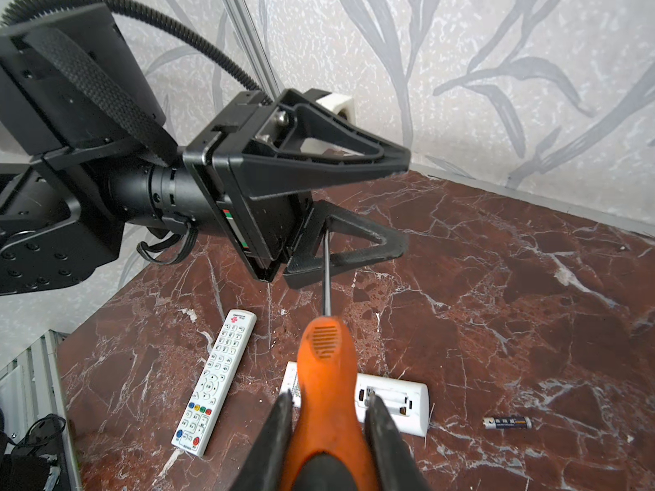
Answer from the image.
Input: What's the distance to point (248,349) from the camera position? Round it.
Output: approximately 44 centimeters
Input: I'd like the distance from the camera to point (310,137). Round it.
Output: approximately 16 centimeters
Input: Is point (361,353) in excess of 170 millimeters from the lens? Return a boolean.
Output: true
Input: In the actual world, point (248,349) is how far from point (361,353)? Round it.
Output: approximately 18 centimeters
